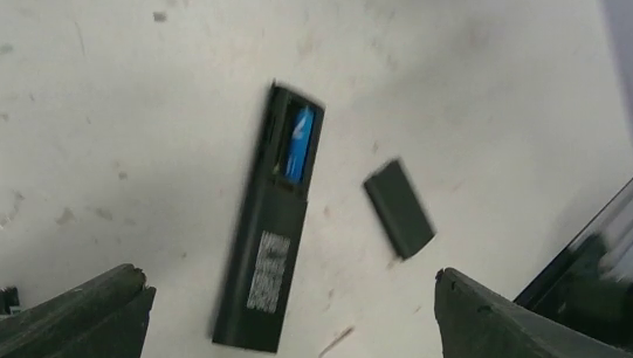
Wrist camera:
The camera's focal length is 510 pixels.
Calculate the distance from the spot at <142, 27> to the black remote seen at <273, 239>. Measure in cm.
~12.9 cm
Estimate, in the real 3D scene, the distance from the spot at <406, 280> to the blue battery seen at <298, 143>. Measure in cm.
~13.3 cm
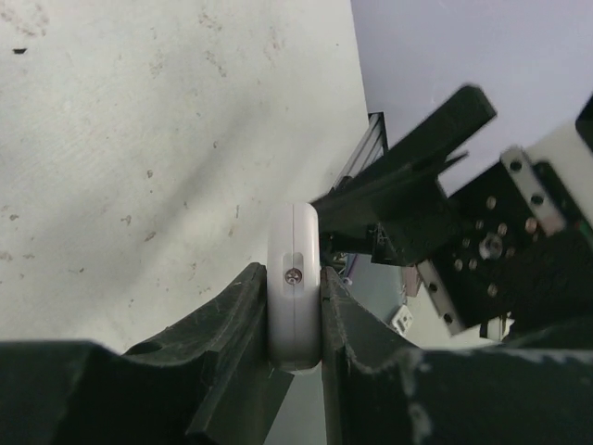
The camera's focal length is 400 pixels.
Calculate the distance from the spot at <533, 316> to the remote control seen at <293, 306>. Measure in cm.
~13.9 cm
Estimate, in the real 3D scene, the distance from the spot at <150, 190> to the spot at <483, 135>. Measure in cm.
~63.1 cm
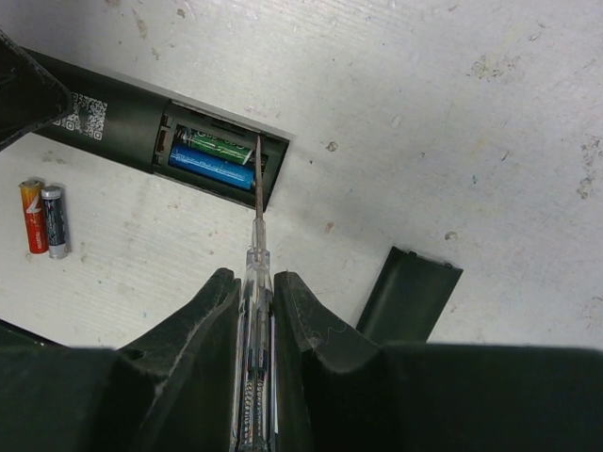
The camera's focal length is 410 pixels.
Calculate the distance from the spot at <142, 325> to the spot at <190, 324>. Measure in cm.
~18.8 cm
Estimate, in the real 3D scene, the distance from the spot at <350, 353> to the spot at <175, 198>. Measure in cm.
~17.0 cm
